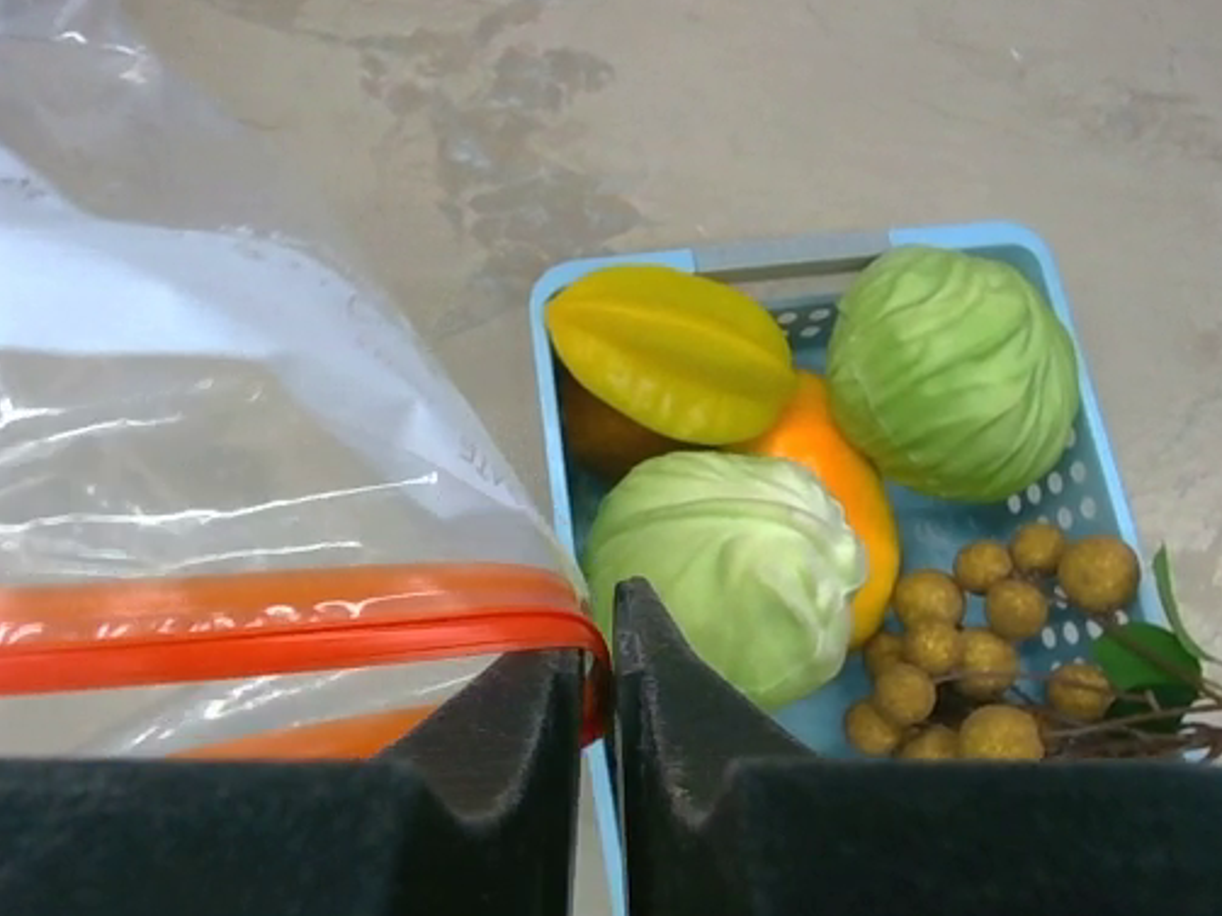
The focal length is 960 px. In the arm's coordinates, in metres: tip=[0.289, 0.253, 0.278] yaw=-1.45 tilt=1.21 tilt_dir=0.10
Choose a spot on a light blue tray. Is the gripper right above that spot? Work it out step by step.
Light blue tray: at (800, 278)
Spot straight below the gripper: (576, 732)
Offset right in the image ≈ 0.088 m
Offset up in the image ≈ 0.174 m
Image right, in the arm's axes = (cos(yaw), sin(yaw)) = (cos(-1.45), sin(-1.45)) = (0.121, -0.993)
Image up, in the arm's axes = (-sin(yaw), cos(yaw)) = (0.993, 0.121)
Move = offset right · image right + offset up · image up = 0.088 · (0.121, -0.993) + 0.174 · (0.993, 0.121) = (0.183, -0.066) m
New position = tip + move = (0.289, 0.253) + (0.183, -0.066) = (0.472, 0.187) m
Distance to move = √(0.183² + (-0.066)²) = 0.195 m
Lined up (within 0.02 m)? 0.195 ≥ 0.02, so no
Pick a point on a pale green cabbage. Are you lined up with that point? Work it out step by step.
Pale green cabbage: at (751, 557)
Spot straight below the gripper: (576, 732)
Offset right in the image ≈ 0.050 m
Offset up in the image ≈ 0.042 m
Image right, in the arm's axes = (cos(yaw), sin(yaw)) = (cos(-1.45), sin(-1.45)) = (0.121, -0.993)
Image up, in the arm's axes = (-sin(yaw), cos(yaw)) = (0.993, 0.121)
Move = offset right · image right + offset up · image up = 0.050 · (0.121, -0.993) + 0.042 · (0.993, 0.121) = (0.048, -0.045) m
New position = tip + move = (0.289, 0.253) + (0.048, -0.045) = (0.337, 0.208) m
Distance to move = √(0.048² + (-0.045)²) = 0.066 m
Lined up (within 0.02 m)? 0.066 ≥ 0.02, so no
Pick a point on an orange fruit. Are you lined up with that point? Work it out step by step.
Orange fruit: at (805, 436)
Spot straight below the gripper: (576, 732)
Offset right in the image ≈ 0.087 m
Offset up in the image ≈ 0.107 m
Image right, in the arm's axes = (cos(yaw), sin(yaw)) = (cos(-1.45), sin(-1.45)) = (0.121, -0.993)
Image up, in the arm's axes = (-sin(yaw), cos(yaw)) = (0.993, 0.121)
Move = offset right · image right + offset up · image up = 0.087 · (0.121, -0.993) + 0.107 · (0.993, 0.121) = (0.117, -0.073) m
New position = tip + move = (0.289, 0.253) + (0.117, -0.073) = (0.406, 0.180) m
Distance to move = √(0.117² + (-0.073)²) = 0.138 m
Lined up (within 0.02 m)? 0.138 ≥ 0.02, so no
